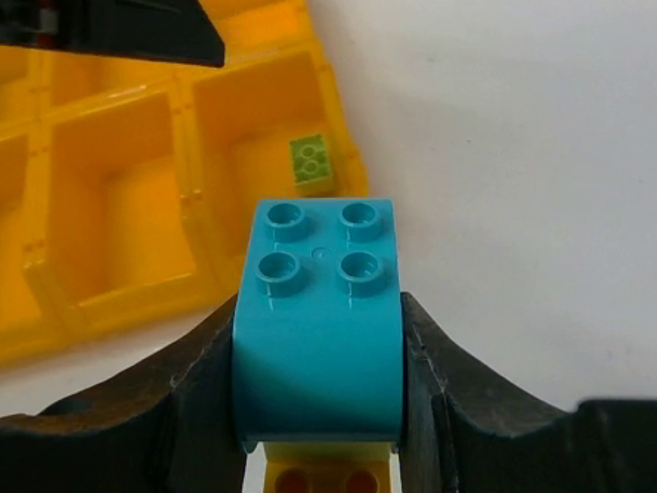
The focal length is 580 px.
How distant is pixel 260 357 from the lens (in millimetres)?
108

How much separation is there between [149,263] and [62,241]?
2.79 inches

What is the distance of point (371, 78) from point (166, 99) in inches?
7.34

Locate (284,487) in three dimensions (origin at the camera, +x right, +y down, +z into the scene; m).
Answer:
(-0.009, 0.052, 0.126)

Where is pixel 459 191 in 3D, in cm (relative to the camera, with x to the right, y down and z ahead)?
(10.6, -4.5, 46.6)

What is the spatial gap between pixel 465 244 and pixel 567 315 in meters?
0.090

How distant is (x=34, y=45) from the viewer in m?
0.241

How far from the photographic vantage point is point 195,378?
91mm

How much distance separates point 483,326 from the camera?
413 millimetres

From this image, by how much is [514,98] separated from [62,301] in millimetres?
399

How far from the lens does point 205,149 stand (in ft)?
1.475

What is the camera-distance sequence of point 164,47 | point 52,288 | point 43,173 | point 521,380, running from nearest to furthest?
point 164,47
point 521,380
point 52,288
point 43,173

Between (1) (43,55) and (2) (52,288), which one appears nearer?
(2) (52,288)

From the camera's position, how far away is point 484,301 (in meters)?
0.421

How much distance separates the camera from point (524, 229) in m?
0.441

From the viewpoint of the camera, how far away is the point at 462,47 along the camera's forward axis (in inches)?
20.93

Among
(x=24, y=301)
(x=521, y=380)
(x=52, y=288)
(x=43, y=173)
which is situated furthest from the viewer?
(x=24, y=301)

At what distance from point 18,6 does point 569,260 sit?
0.373 metres

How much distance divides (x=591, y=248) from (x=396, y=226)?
0.483ft

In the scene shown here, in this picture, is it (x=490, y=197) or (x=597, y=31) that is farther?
(x=597, y=31)

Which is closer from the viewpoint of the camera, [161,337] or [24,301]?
[161,337]

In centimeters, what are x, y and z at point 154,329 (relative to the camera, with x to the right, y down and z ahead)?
(-13.6, 6.5, 46.0)

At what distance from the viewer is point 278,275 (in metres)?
0.119
